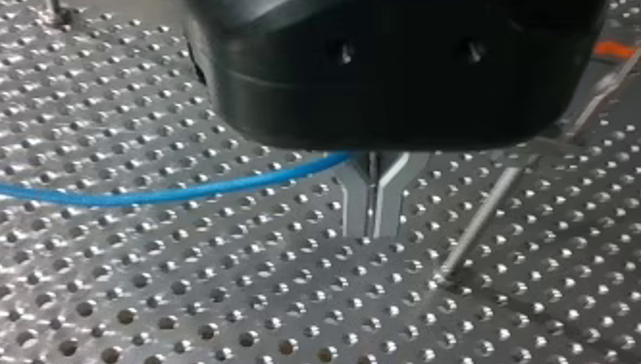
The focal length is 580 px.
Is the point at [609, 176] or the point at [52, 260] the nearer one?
The point at [52, 260] is closest.
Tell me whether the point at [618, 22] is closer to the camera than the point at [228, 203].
no
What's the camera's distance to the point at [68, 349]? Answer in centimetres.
Around 28.4 cm.
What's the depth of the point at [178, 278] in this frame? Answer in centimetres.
Approximately 30.8 cm.
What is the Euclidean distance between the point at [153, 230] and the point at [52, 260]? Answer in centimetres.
Around 5.2 cm.
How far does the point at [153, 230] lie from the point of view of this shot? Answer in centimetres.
That's 32.4 cm.
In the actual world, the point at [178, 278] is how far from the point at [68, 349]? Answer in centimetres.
6.1 cm or so.
